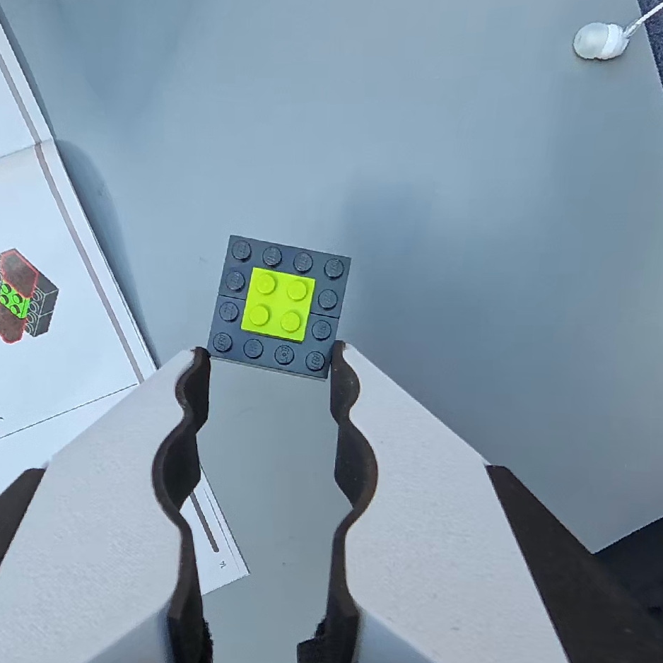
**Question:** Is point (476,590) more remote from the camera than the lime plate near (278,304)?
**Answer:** no

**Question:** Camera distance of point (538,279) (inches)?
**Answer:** The distance from the camera to point (538,279) is 10.5 in.

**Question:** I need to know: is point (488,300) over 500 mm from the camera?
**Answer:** no

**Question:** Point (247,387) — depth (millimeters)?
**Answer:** Point (247,387) is at a depth of 235 mm.

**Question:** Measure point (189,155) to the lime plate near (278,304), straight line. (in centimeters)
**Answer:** From point (189,155) to the lime plate near (278,304) it is 10.9 cm.

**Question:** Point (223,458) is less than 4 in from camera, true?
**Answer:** no

